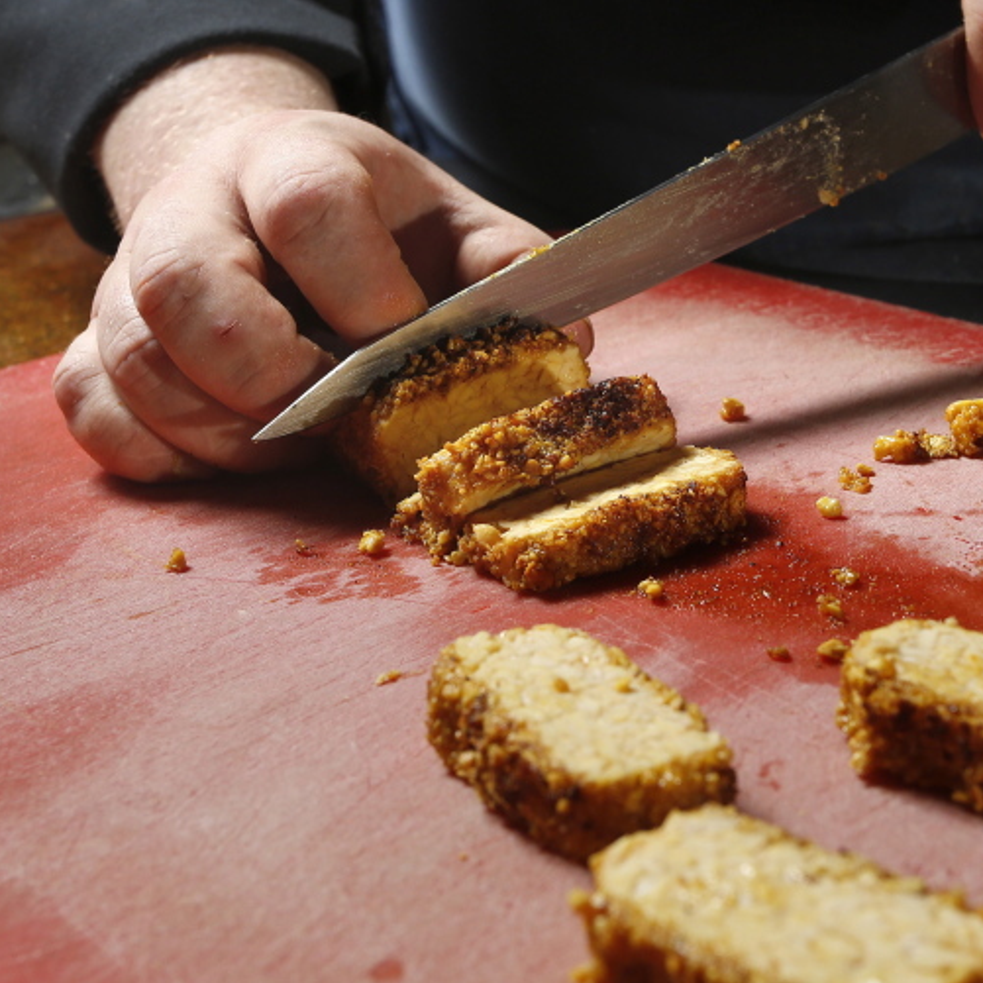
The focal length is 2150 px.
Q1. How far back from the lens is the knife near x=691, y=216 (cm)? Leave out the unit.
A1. 60.5

